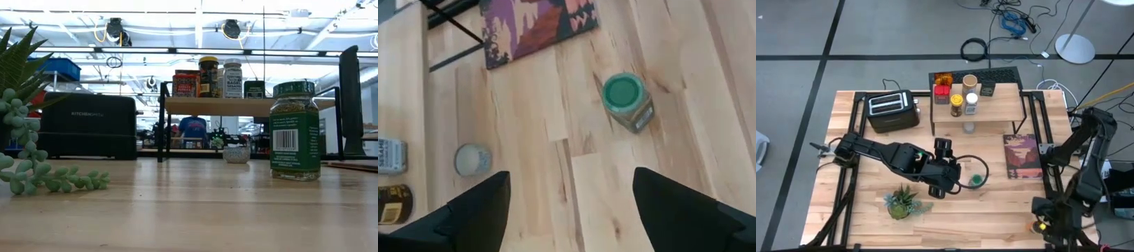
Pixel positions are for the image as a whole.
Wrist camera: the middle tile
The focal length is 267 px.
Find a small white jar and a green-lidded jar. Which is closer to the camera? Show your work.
Small white jar: at (473, 159), depth ≈ 44.2 cm
Green-lidded jar: at (627, 102), depth ≈ 27.4 cm
Comparison: 27.4 < 44.2
Answer: green-lidded jar
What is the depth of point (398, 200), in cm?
30.8
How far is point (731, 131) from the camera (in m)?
0.323
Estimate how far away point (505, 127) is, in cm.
46.5
